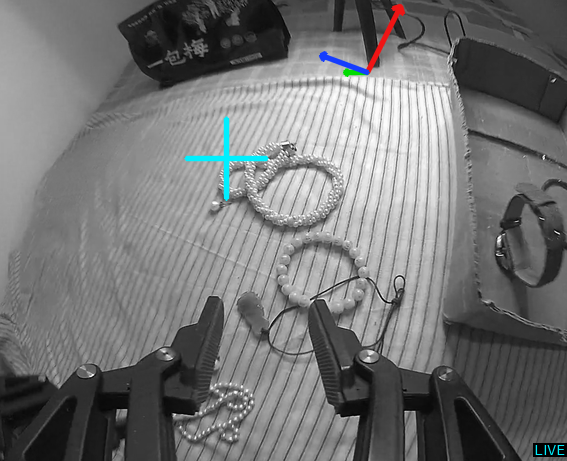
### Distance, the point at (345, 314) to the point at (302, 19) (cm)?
48.9 cm

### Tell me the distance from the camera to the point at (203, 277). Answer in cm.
20.1 cm

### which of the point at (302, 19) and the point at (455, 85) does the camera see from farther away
The point at (302, 19)

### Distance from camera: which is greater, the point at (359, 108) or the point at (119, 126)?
The point at (119, 126)

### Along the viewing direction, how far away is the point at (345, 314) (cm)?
16.5 cm

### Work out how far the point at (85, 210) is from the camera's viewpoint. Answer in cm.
28.2 cm

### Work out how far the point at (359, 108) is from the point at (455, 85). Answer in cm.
10.6 cm

